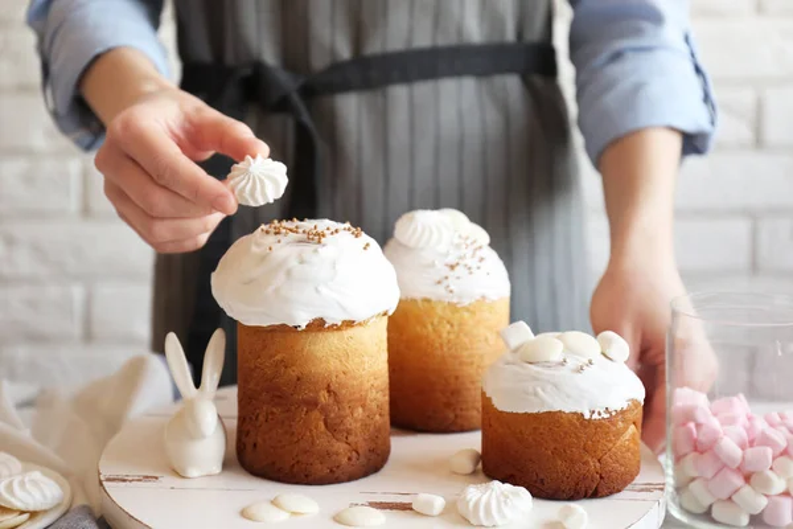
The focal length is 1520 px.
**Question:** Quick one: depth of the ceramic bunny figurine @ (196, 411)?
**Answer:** Roughly 88.8 cm from the viewpoint.

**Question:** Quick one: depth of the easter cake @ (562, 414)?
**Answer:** Roughly 85.7 cm from the viewpoint.

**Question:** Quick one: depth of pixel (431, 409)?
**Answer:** Roughly 97.5 cm from the viewpoint.

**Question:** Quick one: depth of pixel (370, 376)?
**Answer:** Roughly 90.7 cm from the viewpoint.

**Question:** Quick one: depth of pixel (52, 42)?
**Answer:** Roughly 118.6 cm from the viewpoint.

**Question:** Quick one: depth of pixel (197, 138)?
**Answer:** Roughly 96.7 cm from the viewpoint.

